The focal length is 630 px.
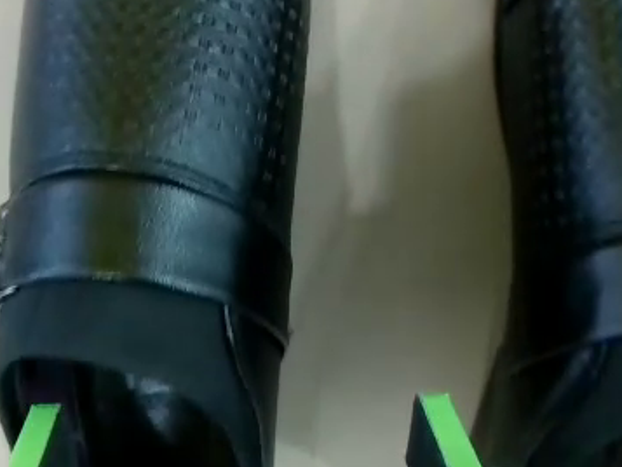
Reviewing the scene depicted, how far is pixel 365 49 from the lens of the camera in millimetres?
191

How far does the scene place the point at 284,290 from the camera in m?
0.154

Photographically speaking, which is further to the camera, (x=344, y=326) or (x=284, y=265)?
(x=344, y=326)

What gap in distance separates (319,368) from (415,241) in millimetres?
58

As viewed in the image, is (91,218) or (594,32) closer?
(91,218)

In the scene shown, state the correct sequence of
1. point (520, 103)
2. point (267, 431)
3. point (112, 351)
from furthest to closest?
point (520, 103), point (267, 431), point (112, 351)

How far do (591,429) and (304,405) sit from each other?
0.125 meters

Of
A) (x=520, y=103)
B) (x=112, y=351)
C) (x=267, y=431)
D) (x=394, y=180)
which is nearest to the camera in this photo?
(x=112, y=351)

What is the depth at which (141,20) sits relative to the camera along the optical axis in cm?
13.7

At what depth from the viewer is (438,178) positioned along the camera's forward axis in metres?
0.203

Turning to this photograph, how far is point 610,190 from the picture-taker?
0.466 ft

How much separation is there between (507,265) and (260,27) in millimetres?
120

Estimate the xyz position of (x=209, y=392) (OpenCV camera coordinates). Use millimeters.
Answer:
(-20, 32, 124)

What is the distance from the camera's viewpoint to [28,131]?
0.456 ft

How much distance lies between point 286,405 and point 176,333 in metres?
0.119

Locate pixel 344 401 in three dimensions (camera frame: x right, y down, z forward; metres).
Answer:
(0.013, 0.063, 0.231)

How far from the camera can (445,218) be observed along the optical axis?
20.8 cm

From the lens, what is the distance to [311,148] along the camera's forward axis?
0.201 meters

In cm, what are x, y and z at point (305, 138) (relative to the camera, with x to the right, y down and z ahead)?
(-0.1, -3.0, 20.0)

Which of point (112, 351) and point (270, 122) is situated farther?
point (270, 122)

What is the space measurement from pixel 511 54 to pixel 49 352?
14.4 cm

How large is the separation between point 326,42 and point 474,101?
50 millimetres

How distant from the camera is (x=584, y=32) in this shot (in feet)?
0.487
